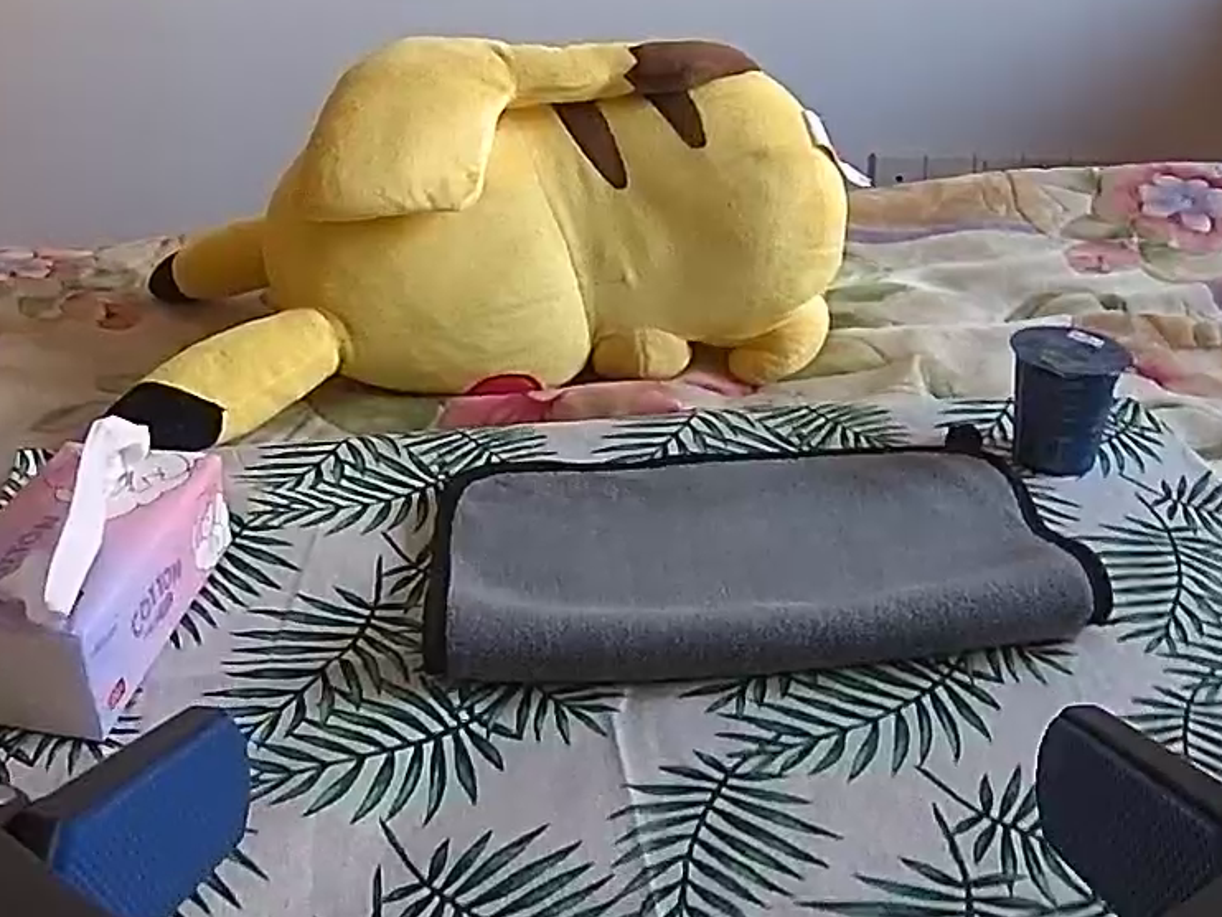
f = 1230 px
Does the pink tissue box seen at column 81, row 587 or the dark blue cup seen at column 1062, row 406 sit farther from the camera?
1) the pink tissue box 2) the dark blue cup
2) the dark blue cup
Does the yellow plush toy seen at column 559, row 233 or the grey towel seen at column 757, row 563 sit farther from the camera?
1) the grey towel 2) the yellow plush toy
2) the yellow plush toy
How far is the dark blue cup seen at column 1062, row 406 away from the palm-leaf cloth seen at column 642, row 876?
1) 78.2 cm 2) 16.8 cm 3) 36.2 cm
3) 36.2 cm
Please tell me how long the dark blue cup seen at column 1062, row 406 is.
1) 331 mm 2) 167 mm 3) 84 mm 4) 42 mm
3) 84 mm
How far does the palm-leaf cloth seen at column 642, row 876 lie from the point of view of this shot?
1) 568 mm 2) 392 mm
2) 392 mm
